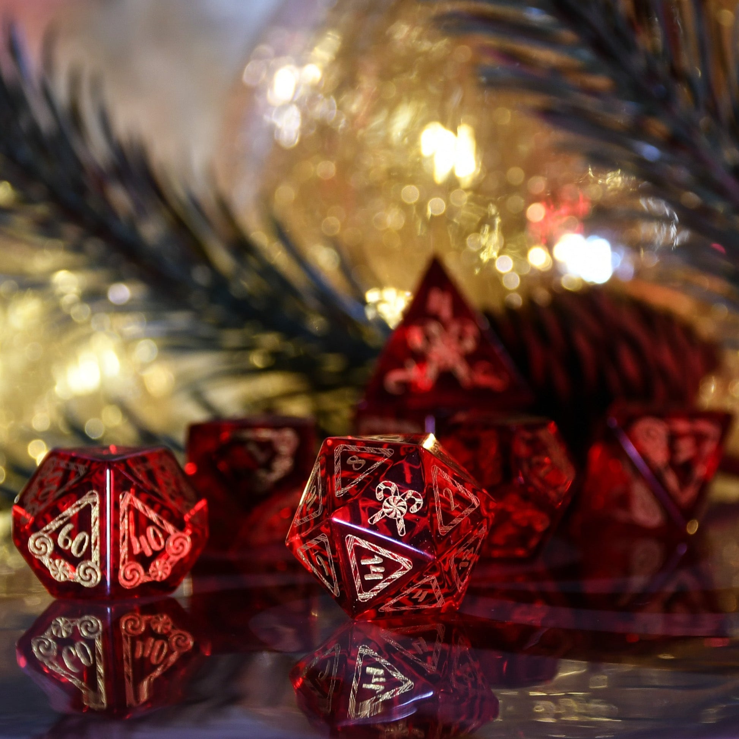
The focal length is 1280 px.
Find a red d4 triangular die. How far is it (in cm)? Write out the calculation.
Position in the image: (445, 357)
Opposite edges: (395, 330), (531, 400)
Span in the image = sqrt((531 - 395)^2 + (400 - 330)^2) = 153 px
Physical span: about 1.8 cm
Depth = focal length * physical span / span in the image = 1280 * 1.8 / 153 = 15.1 cm
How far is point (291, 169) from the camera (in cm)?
17.6
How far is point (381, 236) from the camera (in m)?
0.168
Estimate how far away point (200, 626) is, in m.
0.119
